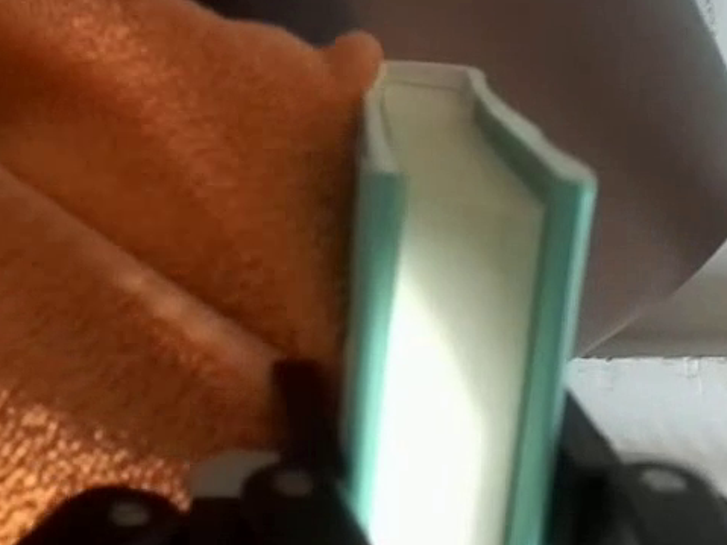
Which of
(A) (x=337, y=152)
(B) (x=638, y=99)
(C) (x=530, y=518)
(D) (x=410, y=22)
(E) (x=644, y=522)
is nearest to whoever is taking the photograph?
(E) (x=644, y=522)

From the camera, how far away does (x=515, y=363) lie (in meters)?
0.143

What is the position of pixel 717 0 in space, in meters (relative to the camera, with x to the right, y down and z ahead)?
(0.203, -0.158, 0.696)

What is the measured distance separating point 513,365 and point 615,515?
0.078 ft

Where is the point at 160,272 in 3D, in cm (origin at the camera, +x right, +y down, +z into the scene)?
(-2.9, 0.0, 15.8)

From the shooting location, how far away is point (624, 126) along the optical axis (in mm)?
499

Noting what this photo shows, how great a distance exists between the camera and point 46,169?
0.162m

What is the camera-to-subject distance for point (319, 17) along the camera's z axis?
349 millimetres

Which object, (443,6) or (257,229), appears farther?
(443,6)

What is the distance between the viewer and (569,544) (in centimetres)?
14.1

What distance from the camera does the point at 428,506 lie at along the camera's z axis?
0.145 meters

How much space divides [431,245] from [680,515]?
0.042 meters

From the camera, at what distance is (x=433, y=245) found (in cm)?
14.0

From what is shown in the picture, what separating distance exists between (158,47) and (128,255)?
0.110 ft

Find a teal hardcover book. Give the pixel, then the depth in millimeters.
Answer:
(456, 293), 141 millimeters

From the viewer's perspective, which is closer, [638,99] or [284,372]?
[284,372]

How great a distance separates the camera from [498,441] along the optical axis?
0.471 ft

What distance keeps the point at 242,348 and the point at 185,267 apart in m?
0.015
